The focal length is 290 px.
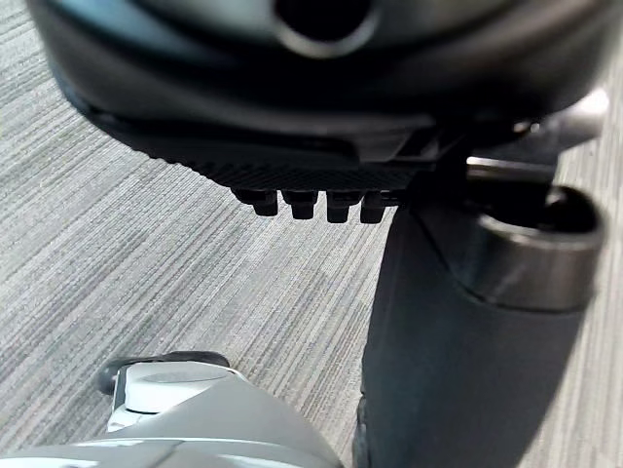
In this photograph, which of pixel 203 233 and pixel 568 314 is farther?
pixel 203 233

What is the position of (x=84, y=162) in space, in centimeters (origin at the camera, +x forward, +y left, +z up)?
(50.2, 41.7, 15.0)

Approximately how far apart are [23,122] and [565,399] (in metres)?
1.312

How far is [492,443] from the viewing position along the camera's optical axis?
8.4cm

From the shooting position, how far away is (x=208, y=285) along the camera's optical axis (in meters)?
0.524

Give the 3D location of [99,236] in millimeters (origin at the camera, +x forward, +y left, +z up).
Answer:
(487, 377, 21)

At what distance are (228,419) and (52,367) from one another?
1.457 ft

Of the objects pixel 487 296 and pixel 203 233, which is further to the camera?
pixel 203 233

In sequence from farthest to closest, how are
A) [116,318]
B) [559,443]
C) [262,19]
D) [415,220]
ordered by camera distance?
1. [559,443]
2. [116,318]
3. [415,220]
4. [262,19]

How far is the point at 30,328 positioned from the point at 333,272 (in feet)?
1.642

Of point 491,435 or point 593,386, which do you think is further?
point 593,386

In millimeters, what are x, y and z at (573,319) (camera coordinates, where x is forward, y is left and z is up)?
(69, -59, -17)

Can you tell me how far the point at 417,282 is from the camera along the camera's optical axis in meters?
0.068

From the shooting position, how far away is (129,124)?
0.068 m

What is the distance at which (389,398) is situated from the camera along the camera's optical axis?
103 millimetres

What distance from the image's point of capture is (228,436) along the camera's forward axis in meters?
0.141

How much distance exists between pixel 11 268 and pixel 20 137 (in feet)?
0.723

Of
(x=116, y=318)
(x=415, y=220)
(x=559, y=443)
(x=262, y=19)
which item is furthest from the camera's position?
(x=559, y=443)

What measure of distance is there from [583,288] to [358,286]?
1.861 feet

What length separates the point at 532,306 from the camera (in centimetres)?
6.3

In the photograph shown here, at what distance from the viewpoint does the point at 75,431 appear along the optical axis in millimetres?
417

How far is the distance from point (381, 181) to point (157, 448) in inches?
5.21

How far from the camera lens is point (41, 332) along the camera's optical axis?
0.433 metres
